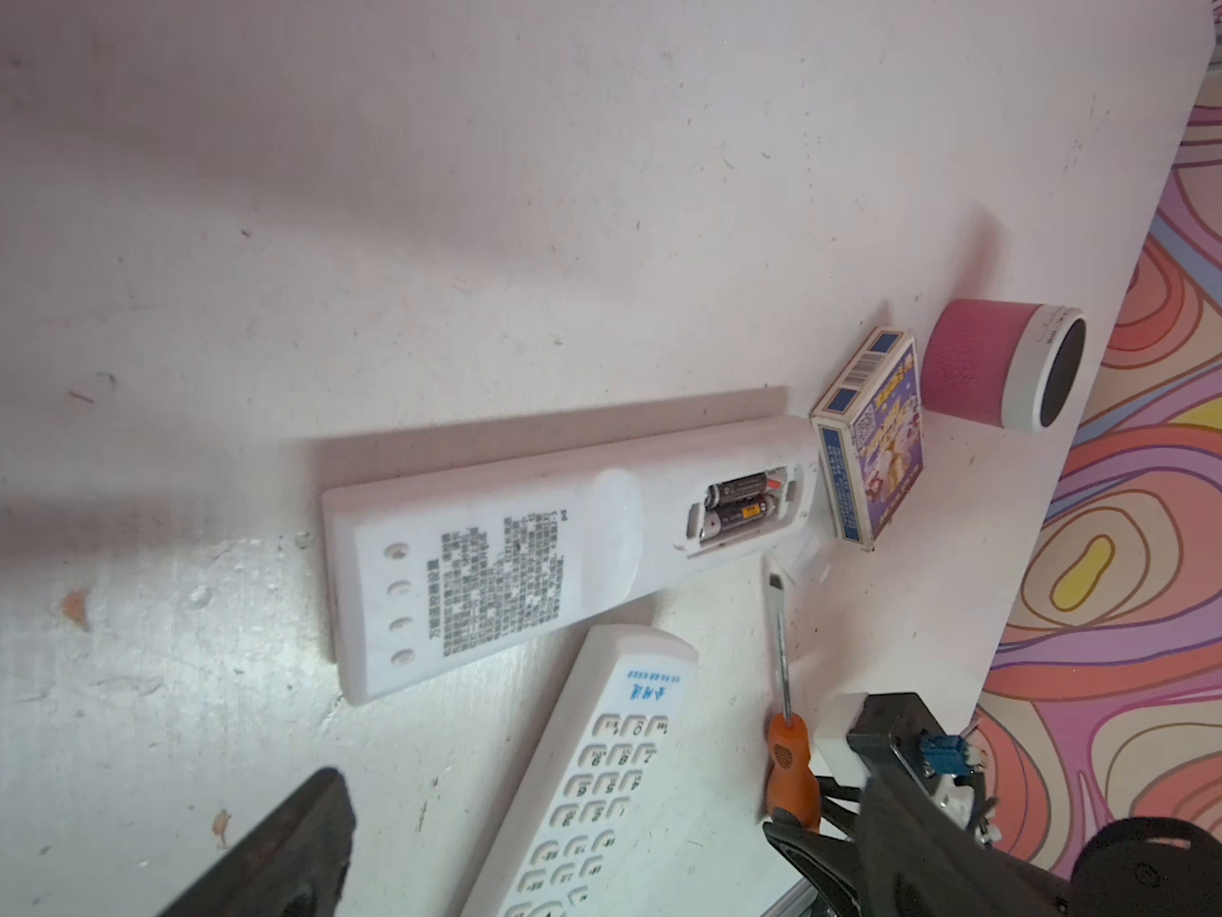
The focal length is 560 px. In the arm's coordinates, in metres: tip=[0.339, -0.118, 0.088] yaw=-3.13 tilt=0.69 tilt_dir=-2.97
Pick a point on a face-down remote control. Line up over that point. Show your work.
Face-down remote control: pixel (491, 557)
Where the gripper would land: (436, 627)
Offset right in the image ≈ 0.016 m
Offset up in the image ≈ 0.014 m
Image right, in the arm's axes = (cos(yaw), sin(yaw)) = (cos(-3.13), sin(-3.13)) = (-1.000, -0.012)
Image up, in the arm's axes = (-sin(yaw), cos(yaw)) = (0.012, -1.000)
Move = offset right · image right + offset up · image up = 0.016 · (-1.000, -0.012) + 0.014 · (0.012, -1.000) = (-0.016, -0.014) m
Goal = tip + move = (0.339, -0.118) + (-0.016, -0.014) = (0.323, -0.132) m
Length of the move = √((-0.016)² + (-0.014)²) = 0.021 m
Lined up before moving (within 0.02 m)? 0.021 ≥ 0.02, so no
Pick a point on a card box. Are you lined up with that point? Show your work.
Card box: pixel (871, 435)
Where the gripper would land: (436, 627)
Offset right in the image ≈ 0.206 m
Offset up in the image ≈ 0.011 m
Image right, in the arm's axes = (cos(yaw), sin(yaw)) = (cos(-3.13), sin(-3.13)) = (-1.000, -0.012)
Image up, in the arm's axes = (-sin(yaw), cos(yaw)) = (0.012, -1.000)
Move = offset right · image right + offset up · image up = 0.206 · (-1.000, -0.012) + 0.011 · (0.012, -1.000) = (-0.206, -0.013) m
Goal = tip + move = (0.339, -0.118) + (-0.206, -0.013) = (0.133, -0.131) m
Length of the move = √((-0.206)² + (-0.013)²) = 0.206 m
Lined up (within 0.02 m)? 0.206 ≥ 0.02, so no
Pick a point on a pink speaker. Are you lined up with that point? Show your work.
Pink speaker: pixel (988, 364)
Where the gripper would land: (436, 627)
Offset right in the image ≈ 0.293 m
Offset up in the image ≈ 0.034 m
Image right, in the arm's axes = (cos(yaw), sin(yaw)) = (cos(-3.13), sin(-3.13)) = (-1.000, -0.012)
Image up, in the arm's axes = (-sin(yaw), cos(yaw)) = (0.012, -1.000)
Move = offset right · image right + offset up · image up = 0.293 · (-1.000, -0.012) + 0.034 · (0.012, -1.000) = (-0.293, -0.038) m
Goal = tip + move = (0.339, -0.118) + (-0.293, -0.038) = (0.046, -0.156) m
Length of the move = √((-0.293)² + (-0.038)²) = 0.295 m
Lined up (within 0.02 m)? 0.295 ≥ 0.02, so no
